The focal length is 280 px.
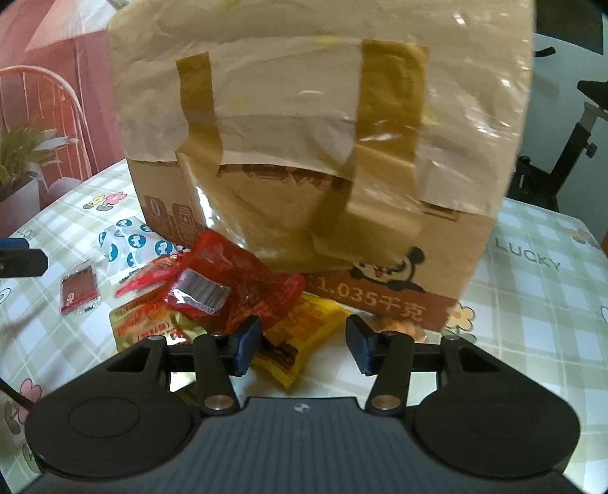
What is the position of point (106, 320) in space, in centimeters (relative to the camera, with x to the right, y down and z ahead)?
(-15.4, 5.5, 18.1)

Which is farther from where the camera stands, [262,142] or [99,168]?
[99,168]

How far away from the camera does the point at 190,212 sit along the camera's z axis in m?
0.21

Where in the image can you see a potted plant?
(23,160)

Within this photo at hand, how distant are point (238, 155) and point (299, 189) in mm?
41

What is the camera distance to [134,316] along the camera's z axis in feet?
0.50

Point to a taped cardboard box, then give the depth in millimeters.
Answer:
[304,133], 127 millimeters

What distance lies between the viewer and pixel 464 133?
0.312ft

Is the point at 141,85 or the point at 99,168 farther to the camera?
the point at 99,168

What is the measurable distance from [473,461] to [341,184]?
4.96 inches

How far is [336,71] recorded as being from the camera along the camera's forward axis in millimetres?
103

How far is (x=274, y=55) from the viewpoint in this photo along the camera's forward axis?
108 millimetres

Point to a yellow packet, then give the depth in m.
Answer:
[304,331], 0.165 m

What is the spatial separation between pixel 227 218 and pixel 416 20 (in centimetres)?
11.3

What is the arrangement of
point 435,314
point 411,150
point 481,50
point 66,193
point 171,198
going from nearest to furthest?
1. point 481,50
2. point 411,150
3. point 435,314
4. point 171,198
5. point 66,193

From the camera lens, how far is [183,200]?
0.20 m

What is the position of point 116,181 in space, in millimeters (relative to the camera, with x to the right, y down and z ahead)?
(-317, -120, 401)

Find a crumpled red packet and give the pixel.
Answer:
[236,289]

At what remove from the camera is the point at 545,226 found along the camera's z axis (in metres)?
0.28

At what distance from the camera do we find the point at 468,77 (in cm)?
8.1

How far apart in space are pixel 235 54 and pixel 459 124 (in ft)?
0.36
